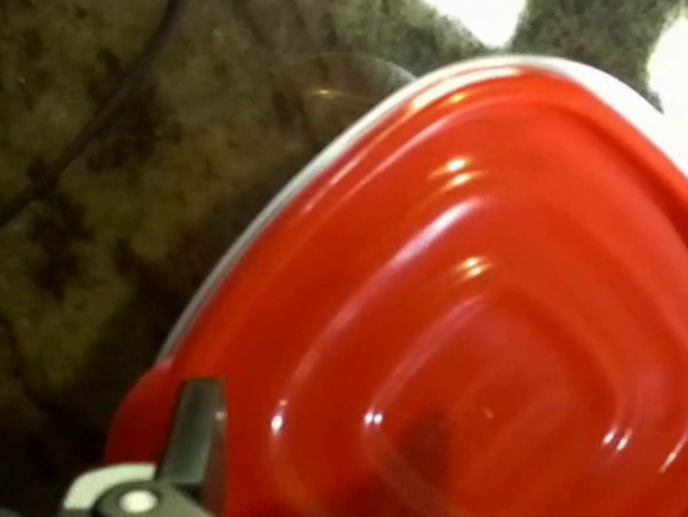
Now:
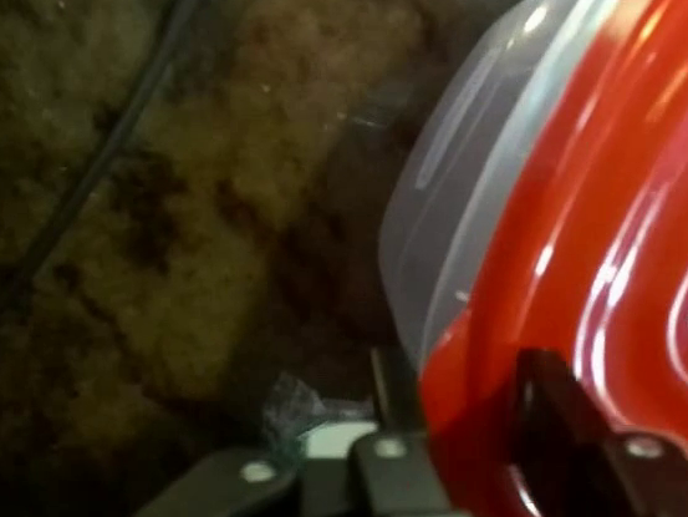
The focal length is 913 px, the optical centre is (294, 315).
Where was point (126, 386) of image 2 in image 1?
[9, 380]
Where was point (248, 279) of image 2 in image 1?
[128, 322]
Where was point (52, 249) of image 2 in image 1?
out of view
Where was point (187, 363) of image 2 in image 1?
[63, 375]
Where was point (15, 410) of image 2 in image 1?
out of view
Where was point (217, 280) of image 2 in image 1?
[101, 316]
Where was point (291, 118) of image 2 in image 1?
[190, 205]
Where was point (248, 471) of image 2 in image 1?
on the gripper
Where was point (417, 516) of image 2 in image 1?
on the gripper
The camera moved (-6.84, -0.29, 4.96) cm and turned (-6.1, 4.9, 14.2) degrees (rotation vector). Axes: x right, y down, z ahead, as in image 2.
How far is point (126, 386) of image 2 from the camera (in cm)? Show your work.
Match in image 1: (9, 380)
Lens distortion: small
Corrected for the turn = (9, 380) rotated by (6.1, -4.9, -14.2) degrees = (-63, 363)
Parallax in x = -63 − 126 = -189 px
Pixels from centre = -63 − 294 = -357 px
Depth = (focal length × move right − pixels from centre × move ahead) / parallax = (913 × (-6.84) − (-357) × 4.96) / (-189) = (-6244.92 − (-1770.72)) / (-189) = -4474.2 / (-189) = 23.7 cm
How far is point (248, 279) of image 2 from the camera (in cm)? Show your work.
Match in image 1: (128, 322)
Lens distortion: small
Corrected for the turn = (128, 322) rotated by (6.1, -4.9, -14.2) degrees = (41, 276)
Parallax in x = 41 − 248 = -207 px
Pixels from centre = 41 − 294 = -253 px
Depth = (focal length × move right − pixels from centre × move ahead) / parallax = (913 × (-6.84) − (-253) × 4.96) / (-207) = (-6244.92 − (-1254.88)) / (-207) = -4990.04 / (-207) = 24.1 cm
